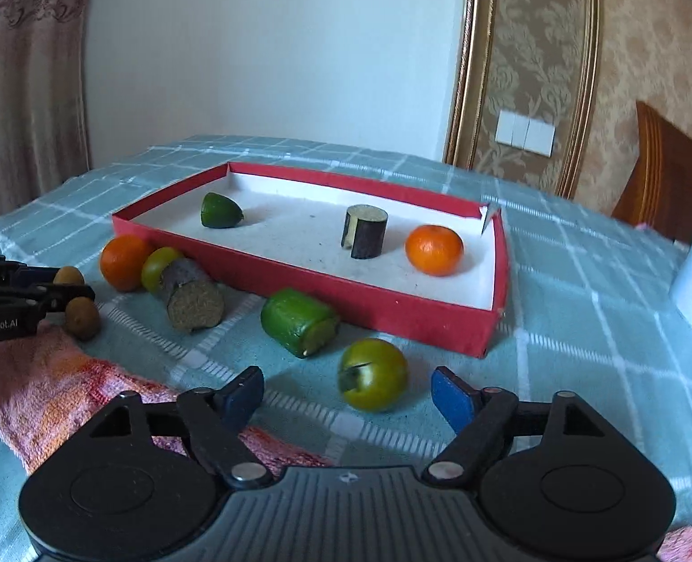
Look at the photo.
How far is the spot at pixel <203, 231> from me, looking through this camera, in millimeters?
290 mm
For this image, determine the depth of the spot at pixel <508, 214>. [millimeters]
410 mm
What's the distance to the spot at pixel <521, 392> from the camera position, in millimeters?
164 mm
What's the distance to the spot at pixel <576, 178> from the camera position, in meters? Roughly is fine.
0.78 m
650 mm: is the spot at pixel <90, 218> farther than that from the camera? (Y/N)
N
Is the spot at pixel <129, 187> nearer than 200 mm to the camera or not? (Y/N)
N
